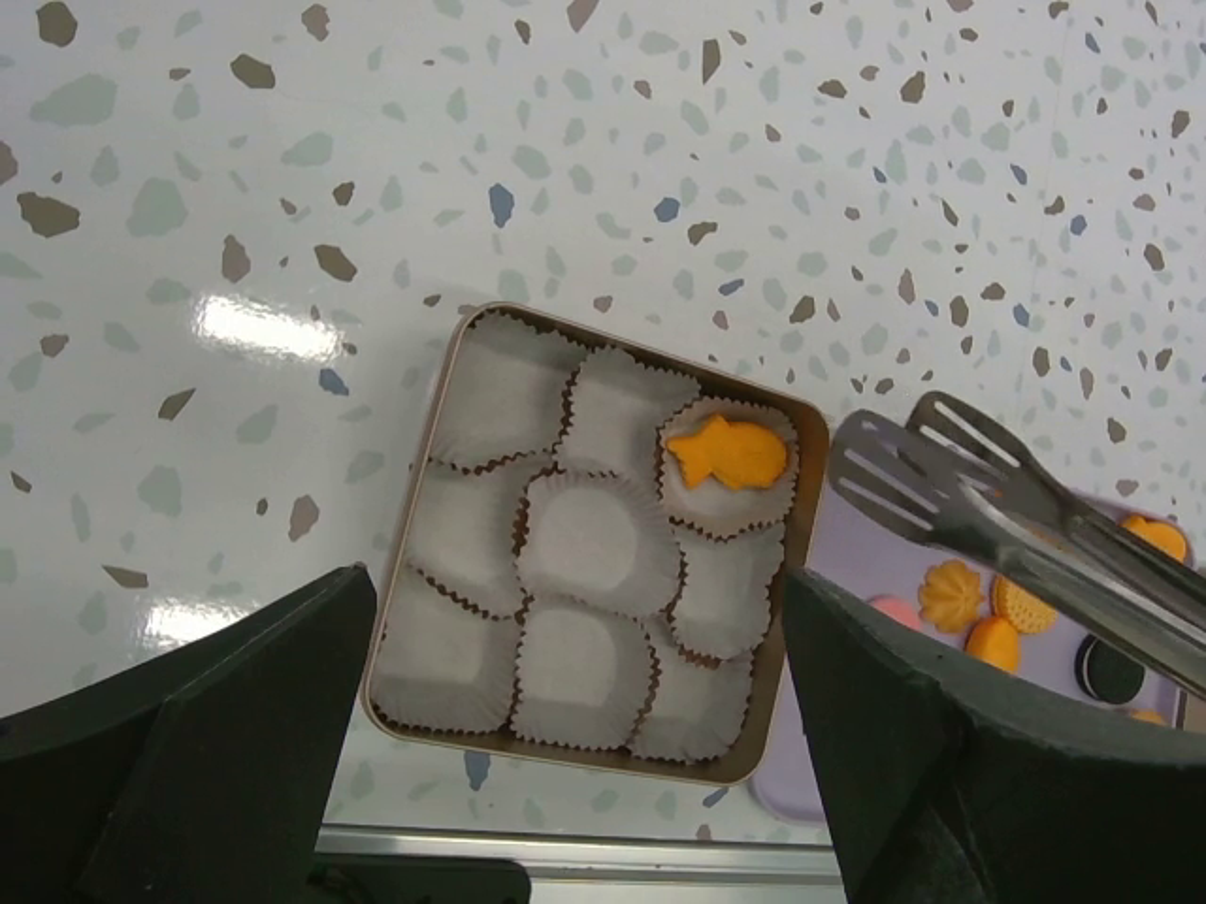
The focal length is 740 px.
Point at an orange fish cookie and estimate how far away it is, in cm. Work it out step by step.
Location: (735, 452)
Opposite edges: (673, 452), (786, 452)
Size in pixels = 786 - 673 = 113 px
Real size: about 5.9 cm
Depth = focal length * real size / size in pixels = 740 * 5.9 / 113 = 38.6 cm
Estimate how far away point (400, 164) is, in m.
0.349
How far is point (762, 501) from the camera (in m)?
0.385
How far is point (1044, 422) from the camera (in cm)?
46.8
